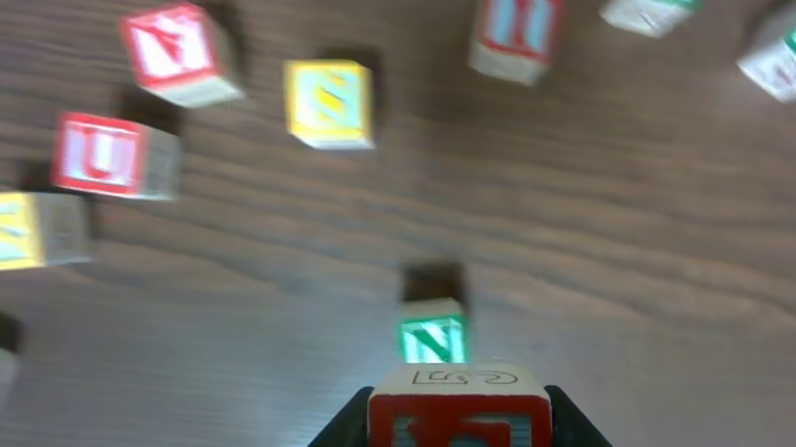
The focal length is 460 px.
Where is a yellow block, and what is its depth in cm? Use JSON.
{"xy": [328, 83], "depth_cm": 18.5}
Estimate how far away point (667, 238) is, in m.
0.233
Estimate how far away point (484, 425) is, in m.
0.083
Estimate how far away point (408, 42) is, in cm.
21.5
